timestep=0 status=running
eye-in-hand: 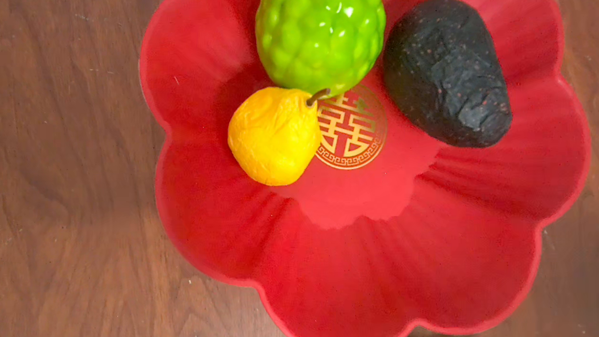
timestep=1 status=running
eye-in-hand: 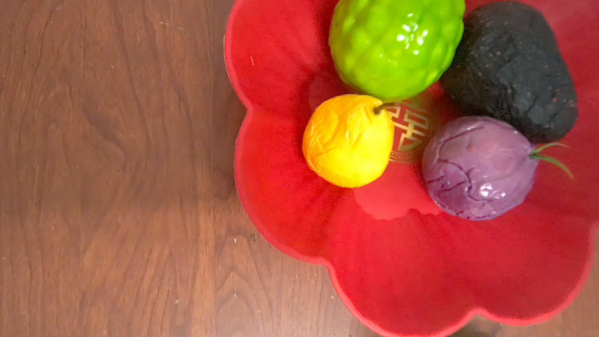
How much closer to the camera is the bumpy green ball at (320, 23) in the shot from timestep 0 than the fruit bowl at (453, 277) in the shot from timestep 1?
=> 2.5 centimeters.
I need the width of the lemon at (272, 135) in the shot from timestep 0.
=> 5.2 centimeters.
